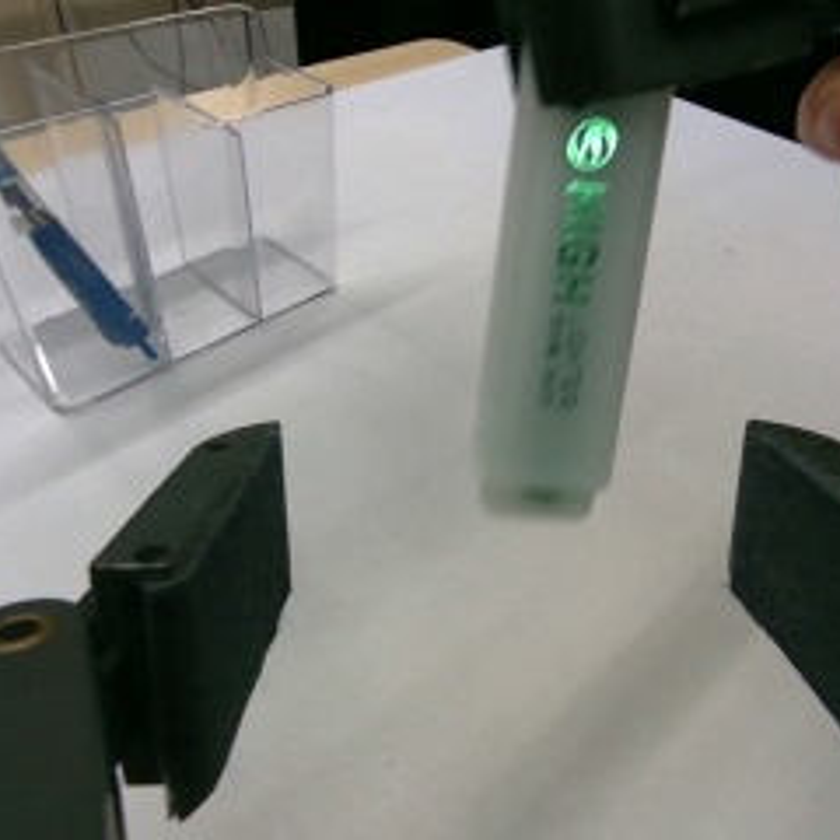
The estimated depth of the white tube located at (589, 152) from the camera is 4.4 inches.
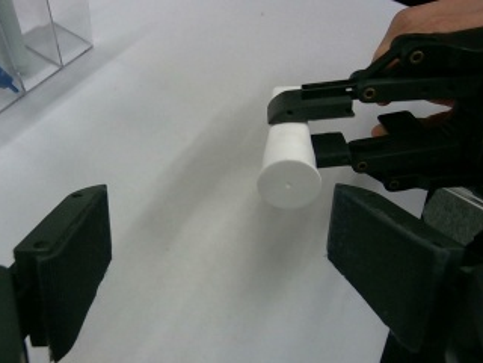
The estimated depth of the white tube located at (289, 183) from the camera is 5.4 inches.
